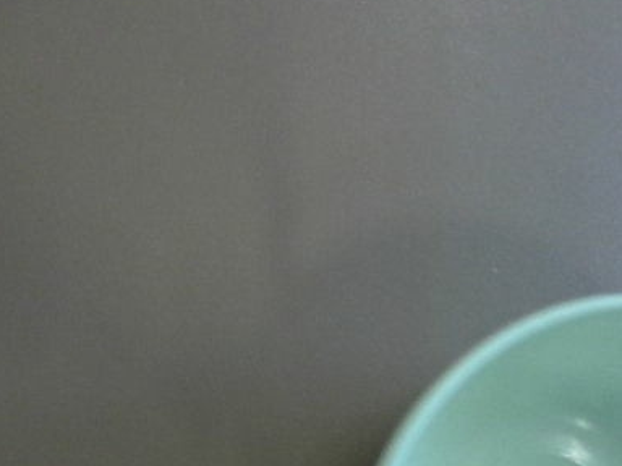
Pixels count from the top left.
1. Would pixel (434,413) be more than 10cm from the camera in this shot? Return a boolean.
True
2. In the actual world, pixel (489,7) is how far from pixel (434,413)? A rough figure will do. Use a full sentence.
The Euclidean distance from pixel (489,7) to pixel (434,413) measures 13cm.
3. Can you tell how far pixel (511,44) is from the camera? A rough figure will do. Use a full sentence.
In camera coordinates, pixel (511,44) has a depth of 24cm.
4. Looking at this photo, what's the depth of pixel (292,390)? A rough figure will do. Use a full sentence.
The estimated depth of pixel (292,390) from the camera is 21cm.
